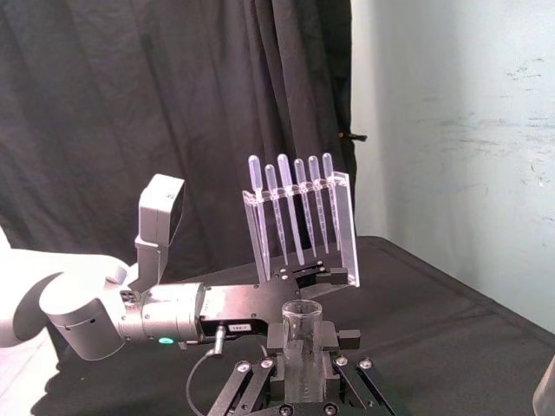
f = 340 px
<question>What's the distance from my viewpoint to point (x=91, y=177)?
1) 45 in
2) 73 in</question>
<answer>1</answer>
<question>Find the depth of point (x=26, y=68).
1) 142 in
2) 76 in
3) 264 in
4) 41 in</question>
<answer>4</answer>
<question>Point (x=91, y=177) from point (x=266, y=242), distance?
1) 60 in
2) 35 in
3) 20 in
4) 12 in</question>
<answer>2</answer>
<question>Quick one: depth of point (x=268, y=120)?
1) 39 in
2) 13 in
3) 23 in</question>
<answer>1</answer>
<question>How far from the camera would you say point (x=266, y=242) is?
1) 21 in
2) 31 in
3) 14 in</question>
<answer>1</answer>
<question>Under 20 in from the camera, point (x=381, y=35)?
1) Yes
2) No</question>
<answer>2</answer>
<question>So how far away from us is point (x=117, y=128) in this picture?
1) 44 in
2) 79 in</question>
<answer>1</answer>
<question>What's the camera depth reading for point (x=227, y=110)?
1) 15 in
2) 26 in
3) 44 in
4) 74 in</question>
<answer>3</answer>
